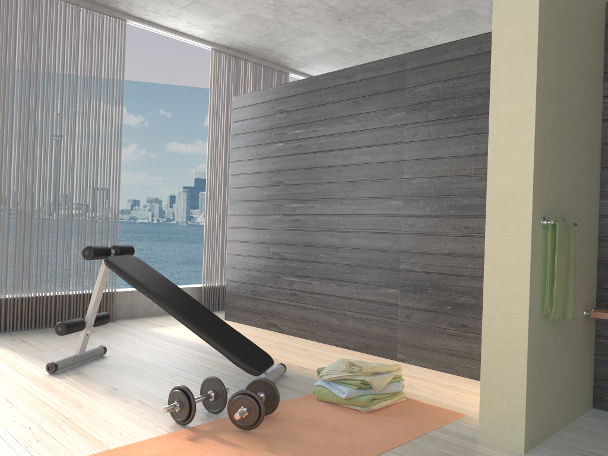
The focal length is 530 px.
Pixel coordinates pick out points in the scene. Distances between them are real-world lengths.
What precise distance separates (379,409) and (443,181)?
155 cm

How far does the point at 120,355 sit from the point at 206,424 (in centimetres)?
143

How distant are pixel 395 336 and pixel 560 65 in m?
2.05

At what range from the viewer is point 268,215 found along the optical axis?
4.64 meters

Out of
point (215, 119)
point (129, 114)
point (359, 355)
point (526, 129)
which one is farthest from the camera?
point (129, 114)

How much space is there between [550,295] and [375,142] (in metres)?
1.92

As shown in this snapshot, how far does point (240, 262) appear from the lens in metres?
4.90

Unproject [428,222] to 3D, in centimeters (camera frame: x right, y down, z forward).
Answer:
(83, -3, 350)

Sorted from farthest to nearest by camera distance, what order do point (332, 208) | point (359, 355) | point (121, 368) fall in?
point (332, 208) → point (359, 355) → point (121, 368)

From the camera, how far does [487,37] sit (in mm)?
3245

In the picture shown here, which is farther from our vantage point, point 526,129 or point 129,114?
point 129,114

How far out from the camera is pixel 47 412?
7.98ft

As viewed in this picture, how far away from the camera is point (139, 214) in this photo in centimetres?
3274

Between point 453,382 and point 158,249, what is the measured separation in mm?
31513

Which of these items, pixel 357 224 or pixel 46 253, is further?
pixel 46 253

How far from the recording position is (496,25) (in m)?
2.29

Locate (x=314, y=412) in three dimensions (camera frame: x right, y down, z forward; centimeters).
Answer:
(5, 89, 255)

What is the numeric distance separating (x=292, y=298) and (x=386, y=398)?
1.84 meters

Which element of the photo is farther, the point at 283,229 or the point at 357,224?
the point at 283,229

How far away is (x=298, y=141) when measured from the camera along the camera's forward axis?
4402 mm

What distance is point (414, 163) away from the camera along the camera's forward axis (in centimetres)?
359

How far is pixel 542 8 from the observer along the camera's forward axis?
7.18ft

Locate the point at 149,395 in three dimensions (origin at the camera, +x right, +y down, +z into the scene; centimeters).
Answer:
(-80, 87, 273)
